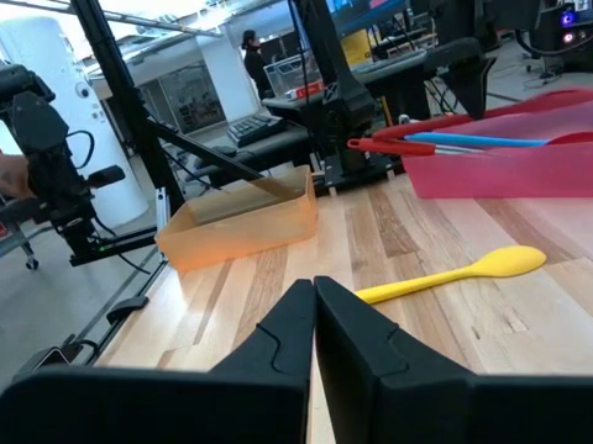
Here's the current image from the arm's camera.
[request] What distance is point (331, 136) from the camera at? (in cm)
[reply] 73.5 centimeters
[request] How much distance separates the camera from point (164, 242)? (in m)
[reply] 0.624 meters
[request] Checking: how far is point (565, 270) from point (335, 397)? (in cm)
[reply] 37.5 centimeters
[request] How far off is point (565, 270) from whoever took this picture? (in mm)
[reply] 373 millimeters
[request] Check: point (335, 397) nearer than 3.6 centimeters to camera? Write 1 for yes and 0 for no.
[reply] 0
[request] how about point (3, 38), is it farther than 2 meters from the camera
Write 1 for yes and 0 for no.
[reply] 1
